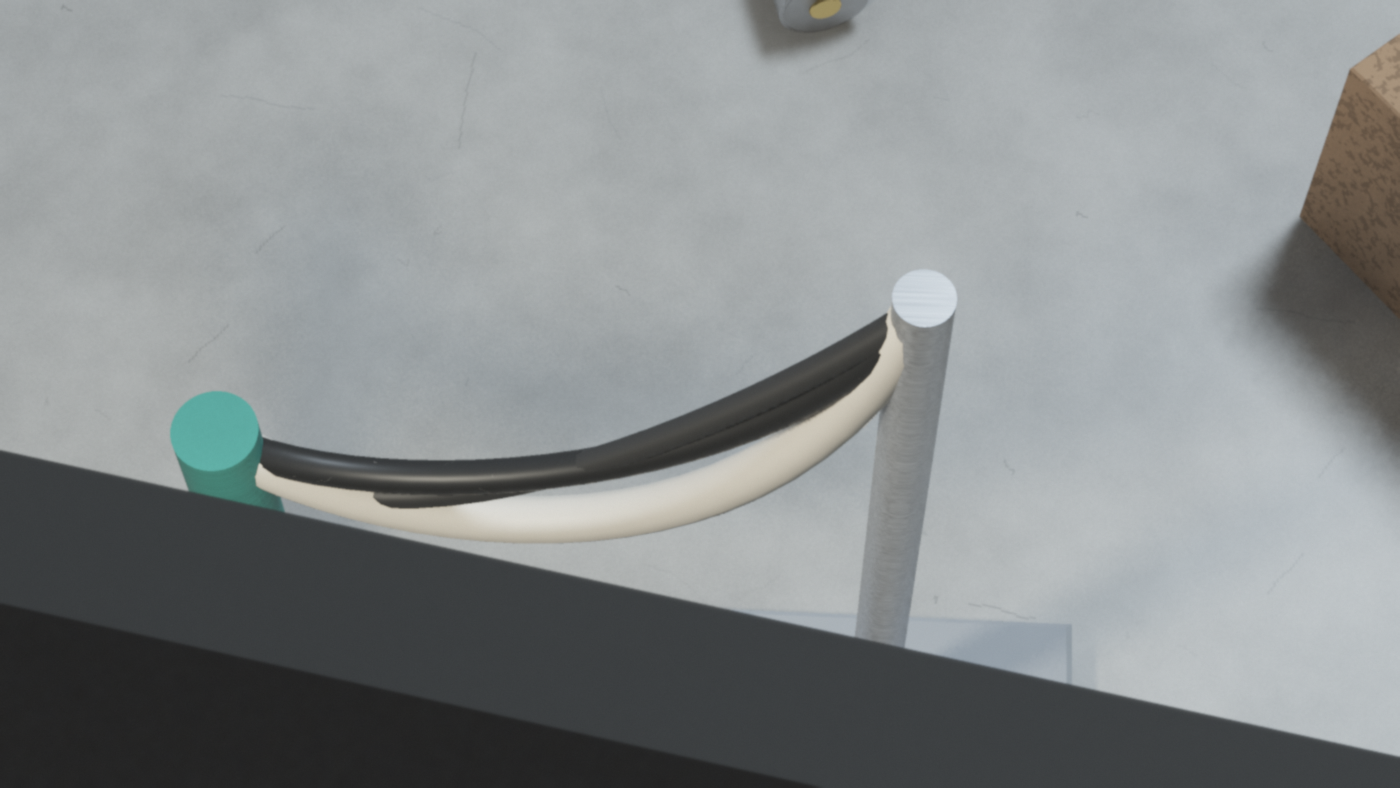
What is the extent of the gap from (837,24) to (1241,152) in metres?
0.148

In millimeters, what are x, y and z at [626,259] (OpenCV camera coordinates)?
(-25, -46, 1087)

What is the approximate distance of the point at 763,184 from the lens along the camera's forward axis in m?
1.100

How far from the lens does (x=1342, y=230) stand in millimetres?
1073

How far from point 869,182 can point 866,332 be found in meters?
0.350

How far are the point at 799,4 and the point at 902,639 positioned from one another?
10.92 inches

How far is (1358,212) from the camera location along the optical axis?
1056 millimetres

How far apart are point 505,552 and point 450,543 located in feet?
0.060

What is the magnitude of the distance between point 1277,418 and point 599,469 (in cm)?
32.0

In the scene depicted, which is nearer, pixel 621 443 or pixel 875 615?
pixel 621 443

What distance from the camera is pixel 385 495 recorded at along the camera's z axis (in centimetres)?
85.4

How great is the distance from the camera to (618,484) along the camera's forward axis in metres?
1.051

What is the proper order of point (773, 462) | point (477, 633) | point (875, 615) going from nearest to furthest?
point (477, 633) < point (773, 462) < point (875, 615)

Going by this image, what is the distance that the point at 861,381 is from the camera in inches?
30.32

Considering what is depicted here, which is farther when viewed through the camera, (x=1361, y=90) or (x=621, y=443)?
(x=1361, y=90)

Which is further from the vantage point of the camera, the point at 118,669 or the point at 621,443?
the point at 621,443

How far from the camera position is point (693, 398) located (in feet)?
3.493

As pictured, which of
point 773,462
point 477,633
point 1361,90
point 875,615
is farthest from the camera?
point 1361,90

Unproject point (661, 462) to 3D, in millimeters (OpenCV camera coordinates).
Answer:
(-10, 18, 819)

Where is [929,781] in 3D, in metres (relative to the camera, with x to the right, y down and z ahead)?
(0.028, 0.047, 0.387)

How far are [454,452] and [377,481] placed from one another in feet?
0.705

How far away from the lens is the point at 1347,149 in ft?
3.405

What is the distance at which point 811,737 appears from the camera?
390 mm
